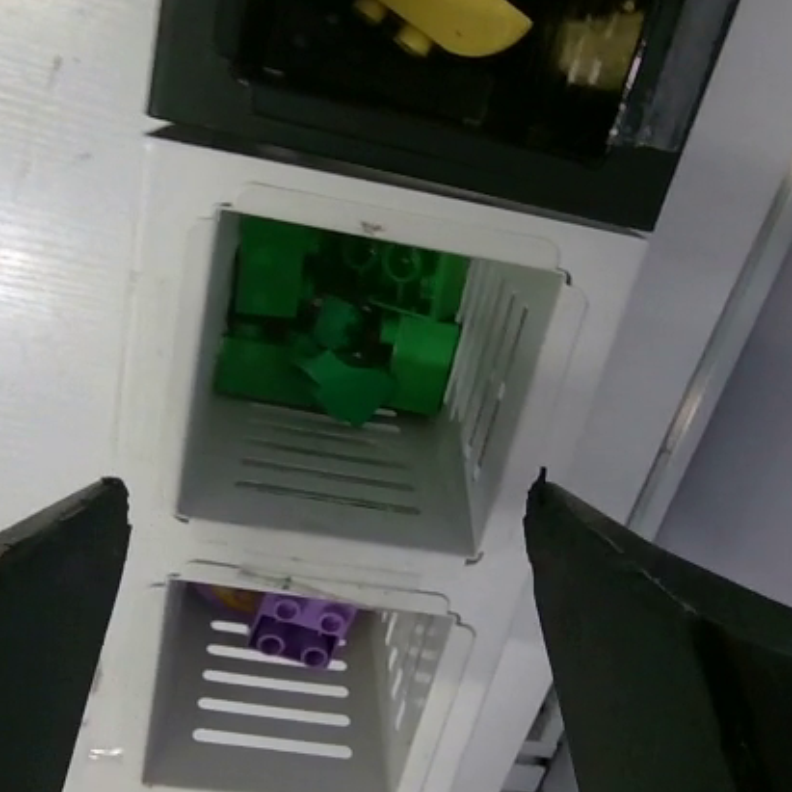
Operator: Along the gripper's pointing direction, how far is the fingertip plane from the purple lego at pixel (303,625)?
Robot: 1.1 inches.
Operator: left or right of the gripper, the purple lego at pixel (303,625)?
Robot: Left.
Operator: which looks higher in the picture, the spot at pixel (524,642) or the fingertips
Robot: The fingertips.
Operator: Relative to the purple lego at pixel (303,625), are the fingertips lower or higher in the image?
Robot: Higher.
